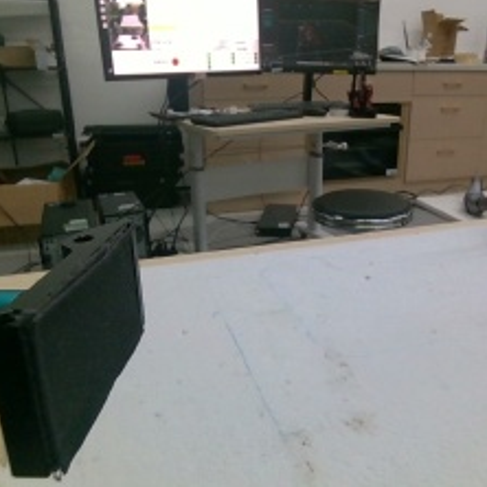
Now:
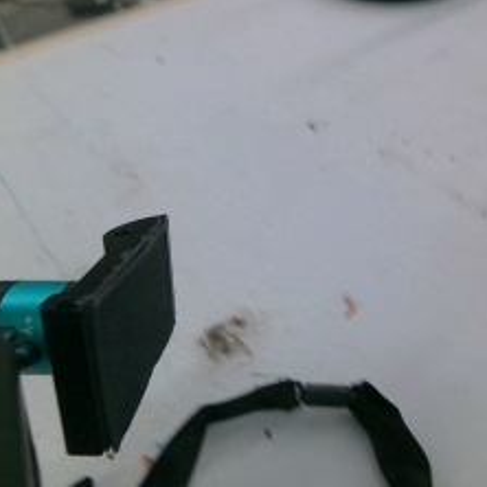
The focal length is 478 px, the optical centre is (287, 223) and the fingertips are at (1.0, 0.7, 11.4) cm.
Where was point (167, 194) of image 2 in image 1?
[375, 388]
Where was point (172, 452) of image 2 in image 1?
out of view
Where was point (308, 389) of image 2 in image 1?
out of view
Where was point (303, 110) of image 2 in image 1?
out of view
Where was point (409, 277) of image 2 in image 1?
out of view
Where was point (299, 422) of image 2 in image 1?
out of view
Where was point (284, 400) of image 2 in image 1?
out of view
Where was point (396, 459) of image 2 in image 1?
out of view
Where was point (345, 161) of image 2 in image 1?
out of view
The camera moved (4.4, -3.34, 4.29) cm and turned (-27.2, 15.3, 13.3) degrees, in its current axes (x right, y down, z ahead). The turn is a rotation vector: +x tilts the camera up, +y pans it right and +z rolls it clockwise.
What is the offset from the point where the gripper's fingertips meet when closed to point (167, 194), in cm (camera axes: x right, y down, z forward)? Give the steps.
Match in image 1: (375, 388)
Lens distortion: small
Without the rotation = (375, 388) rotated by (27.2, -15.3, -13.3) degrees = (252, 146)
Shift in x = 252 − 167 = 85 px
Pixels from centre = 252 − 287 = -35 px
Depth = (focal length × move right − pixels from centre × move ahead) / shift = (478 × 4.4 − (-35) × 4.29) / 85 = (2103.2 − (-150.15)) / 85 = 2253.35 / 85 = 26.5 cm
Right of the camera = (x − centre x) × depth / focal length = (167 − 287) × 26.5 / 478 = -6.7 cm
Down from the camera = (y − centre y) × depth / focal length = (194 − 223) × 26.5 / 478 = -1.6 cm
Offset = (right, down, depth) − fingertips = (-6.7, -1.6, 26.5) − (1.0, 0.7, 11.4) = (-7.7, -2.3, 15.1) cm
Between the fingers? no
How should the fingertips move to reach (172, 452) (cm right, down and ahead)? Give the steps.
Match in image 1: out of view, so can't triangulate
Depth by eye ≈ 17.0 cm
Right of the camera = (x − centre x) × depth / focal length = (172 − 287) × 17.0 / 478 = -4.1 cm
Down from the camera = (y − centre y) × depth / focal length = (452 − 223) × 17.0 / 478 = 8.1 cm
Offset = (right, down, depth) − fingertips = (-4.1, 8.1, 17.0) − (1.0, 0.7, 11.4) = (-5.1, 7.4, 5.6) cm
Between the fingers? no
